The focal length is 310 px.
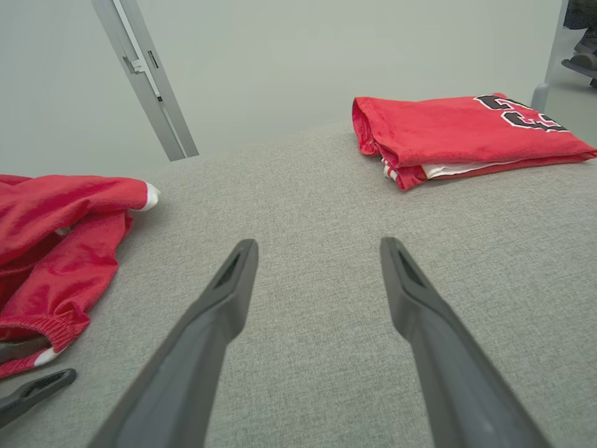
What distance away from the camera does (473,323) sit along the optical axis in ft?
0.624

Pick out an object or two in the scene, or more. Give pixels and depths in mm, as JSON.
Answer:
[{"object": "slanted grey post", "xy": [146, 74], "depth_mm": 689}]

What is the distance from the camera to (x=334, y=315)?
0.212 metres

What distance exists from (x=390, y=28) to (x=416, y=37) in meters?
0.068

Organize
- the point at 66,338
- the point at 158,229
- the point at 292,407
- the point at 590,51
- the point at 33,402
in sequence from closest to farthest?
1. the point at 292,407
2. the point at 33,402
3. the point at 66,338
4. the point at 158,229
5. the point at 590,51

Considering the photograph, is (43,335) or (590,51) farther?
(590,51)

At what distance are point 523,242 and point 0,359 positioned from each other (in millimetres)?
396

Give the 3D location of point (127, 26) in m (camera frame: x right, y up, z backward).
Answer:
(-0.353, 0.410, -0.633)

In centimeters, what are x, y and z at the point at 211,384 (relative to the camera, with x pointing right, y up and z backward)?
(-2.0, -3.6, -7.0)

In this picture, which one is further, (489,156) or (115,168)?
(115,168)

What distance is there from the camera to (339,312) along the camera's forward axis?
0.213 m

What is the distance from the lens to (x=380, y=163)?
0.345m

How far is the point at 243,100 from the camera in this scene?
2.445ft

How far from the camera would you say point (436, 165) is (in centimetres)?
28.8

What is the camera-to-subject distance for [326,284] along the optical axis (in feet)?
0.760

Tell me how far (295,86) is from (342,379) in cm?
70.1

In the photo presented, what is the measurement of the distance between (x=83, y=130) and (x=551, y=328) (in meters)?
0.919

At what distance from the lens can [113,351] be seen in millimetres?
222
